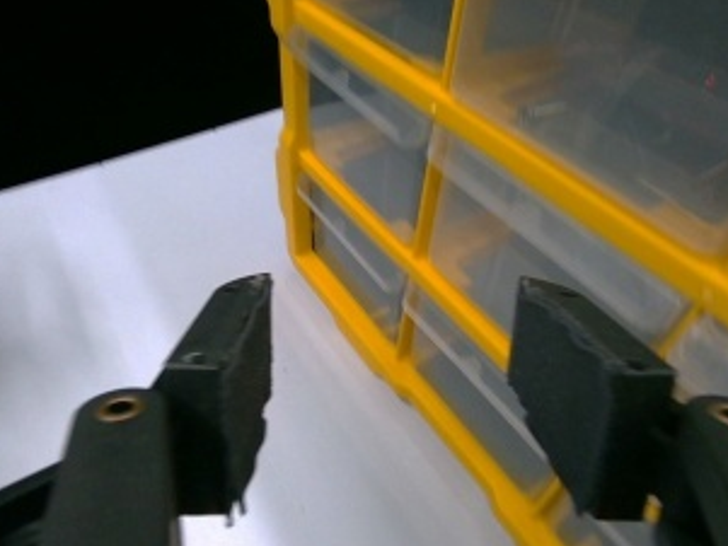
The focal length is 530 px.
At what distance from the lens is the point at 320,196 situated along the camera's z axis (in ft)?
1.130

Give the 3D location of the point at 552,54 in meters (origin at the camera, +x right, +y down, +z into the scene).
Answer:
(0.062, -0.072, 0.175)

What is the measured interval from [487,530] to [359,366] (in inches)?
5.22

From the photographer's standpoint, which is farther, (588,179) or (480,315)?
(480,315)

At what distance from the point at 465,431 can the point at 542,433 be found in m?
0.239

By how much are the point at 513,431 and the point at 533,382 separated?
19.9cm

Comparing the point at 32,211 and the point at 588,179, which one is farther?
the point at 32,211

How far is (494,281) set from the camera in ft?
0.791

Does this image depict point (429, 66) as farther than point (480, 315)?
No

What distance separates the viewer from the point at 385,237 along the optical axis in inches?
11.56

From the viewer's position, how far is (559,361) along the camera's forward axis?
8.7 cm

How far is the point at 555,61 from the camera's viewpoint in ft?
0.574

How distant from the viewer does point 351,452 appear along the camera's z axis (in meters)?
0.333

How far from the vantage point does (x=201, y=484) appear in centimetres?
7.5

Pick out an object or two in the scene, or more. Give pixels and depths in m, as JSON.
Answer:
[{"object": "cabinet", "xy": [555, 177], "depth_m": 0.184}]

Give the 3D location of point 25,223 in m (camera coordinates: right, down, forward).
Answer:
(-0.305, -0.045, 0.459)

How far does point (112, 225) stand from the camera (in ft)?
1.518

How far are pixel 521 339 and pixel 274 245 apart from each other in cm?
37.4
